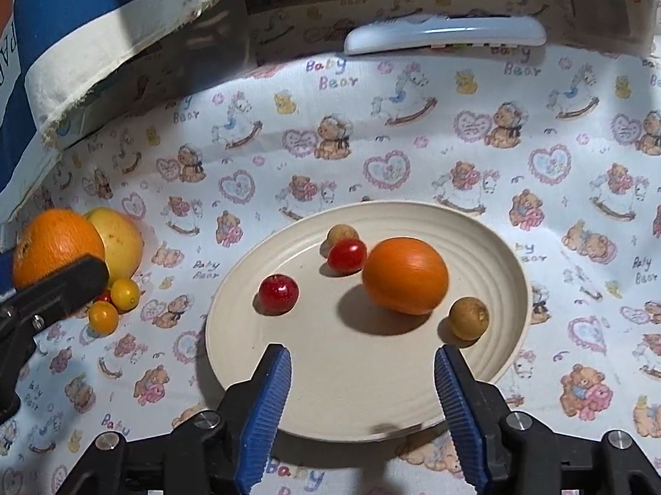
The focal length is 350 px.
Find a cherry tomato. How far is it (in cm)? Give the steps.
Location: (277, 294)
Edge pixels: (278, 274), (278, 314)
Span in the image = 314 − 274 = 40 px
Actual span ≈ 2.6 cm
Depth = focal length × actual span ÷ span in the image = 350 × 2.6 ÷ 40 = 22.8 cm
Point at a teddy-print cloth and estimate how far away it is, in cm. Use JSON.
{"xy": [601, 167], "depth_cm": 22.5}
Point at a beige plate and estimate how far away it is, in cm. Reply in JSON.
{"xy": [361, 359], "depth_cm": 19.2}
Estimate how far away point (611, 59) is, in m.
0.185
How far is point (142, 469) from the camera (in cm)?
5.9
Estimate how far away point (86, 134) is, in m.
0.276
